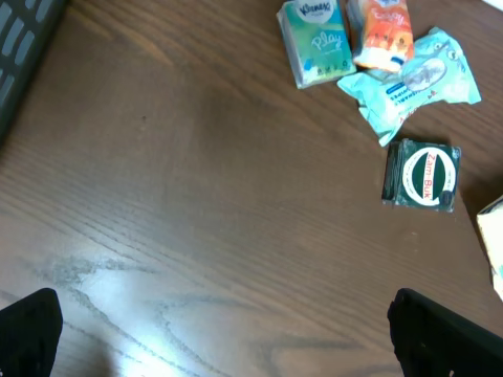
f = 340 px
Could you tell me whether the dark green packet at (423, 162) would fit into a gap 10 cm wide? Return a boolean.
True
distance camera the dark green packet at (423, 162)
Around 32 cm.
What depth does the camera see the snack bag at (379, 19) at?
Around 29 cm.
